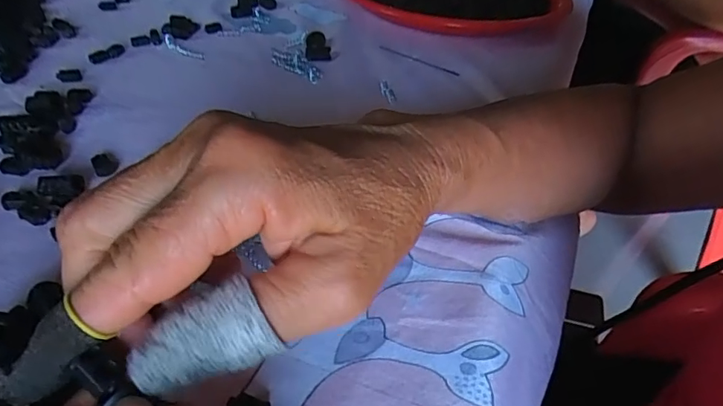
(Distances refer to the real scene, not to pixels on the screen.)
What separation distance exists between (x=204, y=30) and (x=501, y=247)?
353 mm

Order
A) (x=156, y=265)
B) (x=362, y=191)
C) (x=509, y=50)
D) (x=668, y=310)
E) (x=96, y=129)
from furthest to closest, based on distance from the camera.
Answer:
(x=509, y=50), (x=96, y=129), (x=668, y=310), (x=362, y=191), (x=156, y=265)

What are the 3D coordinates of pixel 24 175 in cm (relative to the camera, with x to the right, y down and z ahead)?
(-19.1, -1.5, 28.4)

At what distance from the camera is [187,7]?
0.51 metres

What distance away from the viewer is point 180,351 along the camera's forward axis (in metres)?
0.14

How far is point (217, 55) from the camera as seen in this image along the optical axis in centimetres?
41.7

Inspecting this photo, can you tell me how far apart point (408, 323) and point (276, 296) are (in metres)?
0.10

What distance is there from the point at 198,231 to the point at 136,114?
24.2 centimetres

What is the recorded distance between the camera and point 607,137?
290 millimetres

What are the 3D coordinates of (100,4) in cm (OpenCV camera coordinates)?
(-25.3, -19.2, 48.6)

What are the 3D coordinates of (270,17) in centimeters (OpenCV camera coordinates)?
(-9.3, -19.0, 51.3)

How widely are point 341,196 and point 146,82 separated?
28.5cm

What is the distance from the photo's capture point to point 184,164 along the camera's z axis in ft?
0.49

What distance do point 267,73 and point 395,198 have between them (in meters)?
0.28

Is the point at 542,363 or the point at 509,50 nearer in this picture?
the point at 542,363

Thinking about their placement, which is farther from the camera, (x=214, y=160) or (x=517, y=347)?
(x=517, y=347)

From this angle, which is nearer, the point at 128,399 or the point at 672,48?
the point at 128,399

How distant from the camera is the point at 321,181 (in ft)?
0.50

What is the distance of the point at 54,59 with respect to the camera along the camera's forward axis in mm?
395

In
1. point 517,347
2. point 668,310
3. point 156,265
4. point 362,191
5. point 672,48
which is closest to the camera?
point 156,265

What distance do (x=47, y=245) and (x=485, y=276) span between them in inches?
8.49

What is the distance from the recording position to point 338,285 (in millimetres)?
150

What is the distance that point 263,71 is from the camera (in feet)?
1.35
